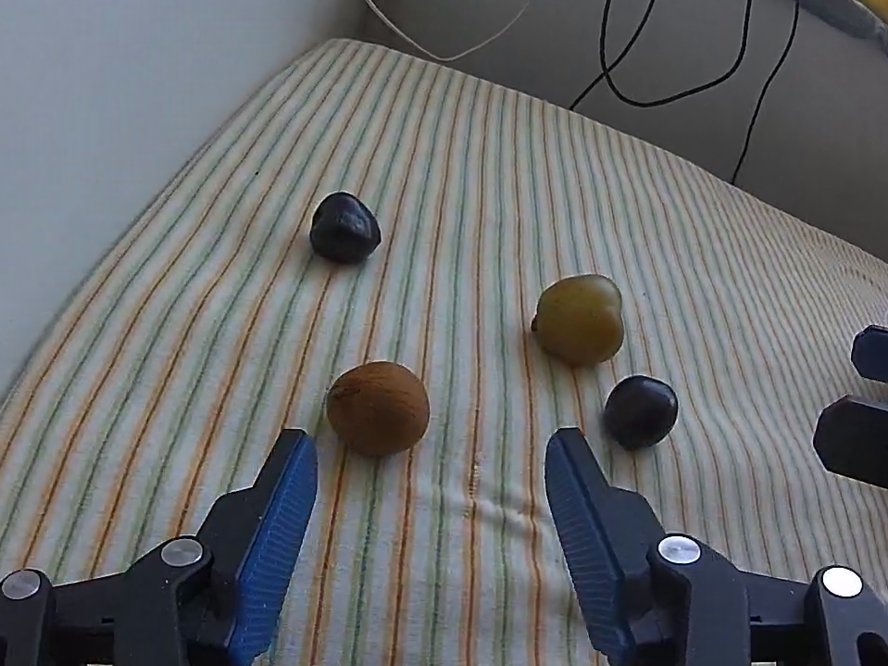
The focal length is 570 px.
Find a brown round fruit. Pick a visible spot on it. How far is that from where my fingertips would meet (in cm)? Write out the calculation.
Where the fingertips would meet: at (433, 442), depth: about 13.1 cm
Brown round fruit: at (376, 406), depth: about 14.1 cm
Forward = object depth - fingertip depth = 14.1 - 13.1 = 1.0 cm
Right of the fingertips: about -1.4 cm
Down from the fingertips: about -0.7 cm
Straight-line distance = sqrt(forward^2 + right^2 + down^2) = sqrt(1.0^2 + (-1.4)^2 + (-0.7)^2) = 1.9 cm
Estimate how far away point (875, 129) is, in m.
0.454
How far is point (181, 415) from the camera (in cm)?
14.2
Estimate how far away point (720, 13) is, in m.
0.415
